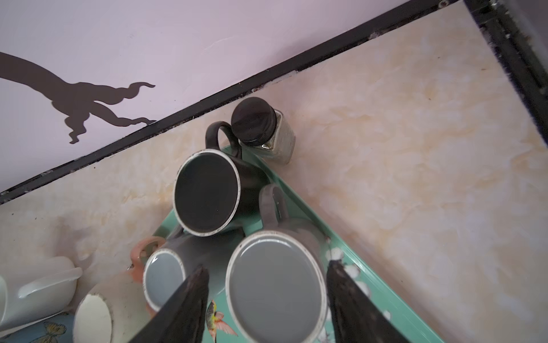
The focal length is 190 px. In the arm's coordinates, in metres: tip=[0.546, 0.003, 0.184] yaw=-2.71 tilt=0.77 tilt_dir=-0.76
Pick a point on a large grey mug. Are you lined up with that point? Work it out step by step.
Large grey mug: at (275, 292)
Spot straight below the gripper: (286, 253)
Offset right in the picture ≈ -0.009 m
Offset up in the picture ≈ -0.025 m
Picture right, in the arm's axes = (cos(yaw), sin(yaw)) = (cos(-2.71), sin(-2.71)) = (-0.908, -0.418)
Picture up, in the arm's axes = (-sin(yaw), cos(yaw)) = (0.418, -0.908)
Move = offset right × picture right + offset up × picture up = -0.009 × (-0.908, -0.418) + (-0.025) × (0.418, -0.908) = (-0.002, 0.026) m
Target = tip + move = (0.546, 0.003) + (-0.002, 0.026) = (0.544, 0.029) m
Length of the move = √((-0.002)² + 0.026²) = 0.026 m
Lined up (within 0.02 m)? 0.026 ≥ 0.02, so no
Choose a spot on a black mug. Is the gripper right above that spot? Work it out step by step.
Black mug: at (207, 193)
Spot straight below the gripper: (286, 253)
Offset right in the picture ≈ -0.082 m
Offset up in the picture ≈ 0.044 m
Picture right, in the arm's axes = (cos(yaw), sin(yaw)) = (cos(-2.71), sin(-2.71)) = (-0.908, -0.418)
Picture up, in the arm's axes = (-sin(yaw), cos(yaw)) = (0.418, -0.908)
Move = offset right × picture right + offset up × picture up = -0.082 × (-0.908, -0.418) + 0.044 × (0.418, -0.908) = (0.093, -0.006) m
Target = tip + move = (0.546, 0.003) + (0.093, -0.006) = (0.639, -0.003) m
Length of the move = √(0.093² + (-0.006)²) = 0.093 m
Lined up (within 0.02 m)? 0.093 ≥ 0.02, so no
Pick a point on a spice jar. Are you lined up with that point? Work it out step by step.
Spice jar: at (259, 131)
Spot straight below the gripper: (286, 253)
Offset right in the picture ≈ -0.024 m
Offset up in the picture ≈ 0.094 m
Picture right, in the arm's axes = (cos(yaw), sin(yaw)) = (cos(-2.71), sin(-2.71)) = (-0.908, -0.418)
Picture up, in the arm's axes = (-sin(yaw), cos(yaw)) = (0.418, -0.908)
Move = offset right × picture right + offset up × picture up = -0.024 × (-0.908, -0.418) + 0.094 × (0.418, -0.908) = (0.061, -0.075) m
Target = tip + move = (0.546, 0.003) + (0.061, -0.075) = (0.607, -0.072) m
Length of the move = √(0.061² + (-0.075)²) = 0.097 m
Lined up (within 0.02 m)? 0.097 ≥ 0.02, so no
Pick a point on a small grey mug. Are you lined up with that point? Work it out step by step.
Small grey mug: at (162, 276)
Spot straight below the gripper: (286, 253)
Offset right in the picture ≈ -0.127 m
Offset up in the picture ≈ -0.029 m
Picture right, in the arm's axes = (cos(yaw), sin(yaw)) = (cos(-2.71), sin(-2.71)) = (-0.908, -0.418)
Picture up, in the arm's axes = (-sin(yaw), cos(yaw)) = (0.418, -0.908)
Move = offset right × picture right + offset up × picture up = -0.127 × (-0.908, -0.418) + (-0.029) × (0.418, -0.908) = (0.103, 0.079) m
Target = tip + move = (0.546, 0.003) + (0.103, 0.079) = (0.649, 0.082) m
Length of the move = √(0.103² + 0.079²) = 0.130 m
Lined up (within 0.02 m)? 0.130 ≥ 0.02, so no
